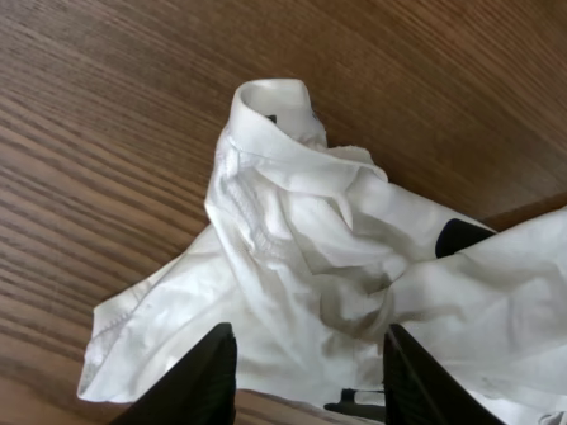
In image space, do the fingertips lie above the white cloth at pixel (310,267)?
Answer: no
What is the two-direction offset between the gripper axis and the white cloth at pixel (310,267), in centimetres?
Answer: left by 0.1 cm, then down by 4.7 cm
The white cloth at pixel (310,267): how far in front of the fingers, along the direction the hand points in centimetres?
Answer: 9.6 cm
